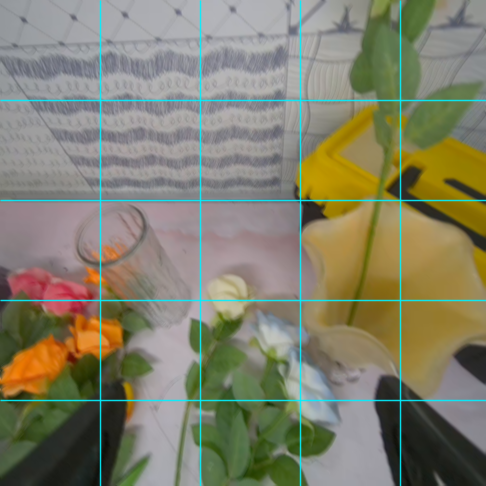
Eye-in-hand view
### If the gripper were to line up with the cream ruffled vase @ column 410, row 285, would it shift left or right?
right

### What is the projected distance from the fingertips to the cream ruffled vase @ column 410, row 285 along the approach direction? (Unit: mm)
158 millimetres

